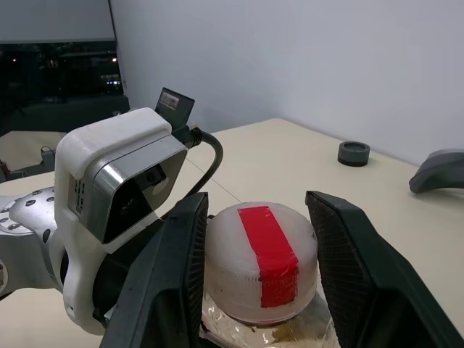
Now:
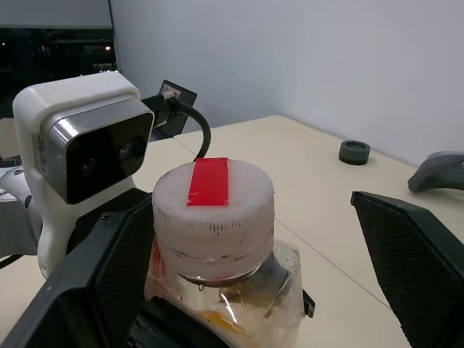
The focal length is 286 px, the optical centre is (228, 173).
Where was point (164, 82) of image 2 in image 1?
[164, 89]
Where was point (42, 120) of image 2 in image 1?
moved
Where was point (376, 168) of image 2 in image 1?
[376, 169]
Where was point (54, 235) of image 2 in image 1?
moved
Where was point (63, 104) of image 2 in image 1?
moved
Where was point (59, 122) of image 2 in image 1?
moved
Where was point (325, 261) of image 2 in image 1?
hidden
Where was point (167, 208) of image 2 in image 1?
moved
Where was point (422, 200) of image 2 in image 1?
[423, 201]
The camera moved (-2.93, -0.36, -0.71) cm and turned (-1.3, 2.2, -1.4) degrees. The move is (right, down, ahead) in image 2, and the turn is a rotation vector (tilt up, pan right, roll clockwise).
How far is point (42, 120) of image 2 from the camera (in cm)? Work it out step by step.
Same point in image 1: it moved, so can't triangulate
Estimated depth ≈ 9.5 cm
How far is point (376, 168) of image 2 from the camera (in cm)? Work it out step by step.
Same point in image 1: (376, 169)
Lens distortion: small
Corrected for the turn = (376, 169) rotated by (1.3, -2.2, 1.4) degrees = (363, 166)
Shift in x = 363 - 376 = -13 px
Pixels from centre = 363 - 228 = 135 px
Depth = (focal length · move right - pixels from centre · move ahead) / shift = (286 · (-2.93) - 135 · (-0.71)) / (-13) = (-837.98 - (-95.85)) / (-13) = -742.13 / (-13) = 57.1 cm
